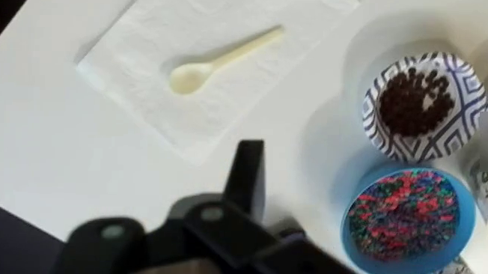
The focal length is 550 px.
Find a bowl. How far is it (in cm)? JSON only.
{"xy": [427, 147], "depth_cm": 68.0}
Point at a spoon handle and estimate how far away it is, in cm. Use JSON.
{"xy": [271, 36], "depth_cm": 63.0}
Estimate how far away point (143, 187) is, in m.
0.698
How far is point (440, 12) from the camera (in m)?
0.646
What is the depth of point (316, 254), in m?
0.095
